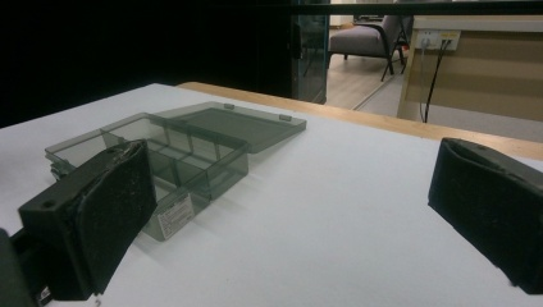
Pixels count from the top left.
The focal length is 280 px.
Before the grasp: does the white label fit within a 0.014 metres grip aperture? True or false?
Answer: False.
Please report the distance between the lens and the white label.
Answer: 0.243 metres.
